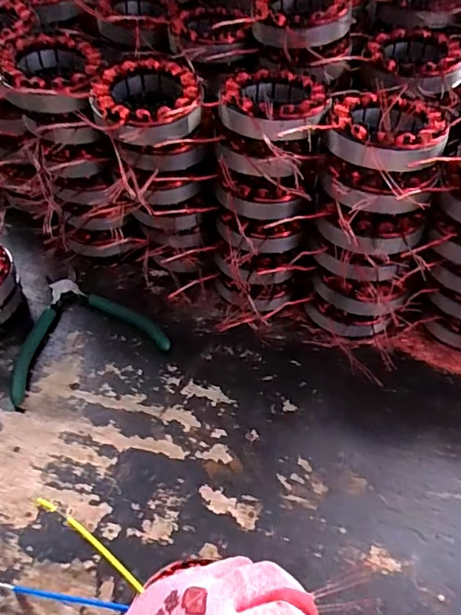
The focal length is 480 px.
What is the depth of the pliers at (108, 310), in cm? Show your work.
Edge pixels: (9, 395), (166, 335)
Physical size parallel to the image plane: about 15.7 cm
Size in pixels = sqrt((166 - 9)^2 + (395 - 335)^2) = 168 px
Depth = focal length * physical size / size in pixels = 480 * 15.7 / 168 = 44.9 cm
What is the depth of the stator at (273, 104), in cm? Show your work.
Edge pixels: (219, 99), (327, 107)
Physical size parallel to the image plane: about 8.7 cm
Size in pixels = sqrt((327 - 219)^2 + (107 - 99)^2) = 108 px
Depth = focal length * physical size / size in pixels = 480 * 8.7 / 108 = 38.7 cm
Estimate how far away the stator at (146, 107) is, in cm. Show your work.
Edge pixels: (89, 99), (203, 99)
Physical size parallel to the image plane: about 9.1 cm
Size in pixels = 203 - 89 = 114 px
Depth = focal length * physical size / size in pixels = 480 * 9.1 / 114 = 38.3 cm
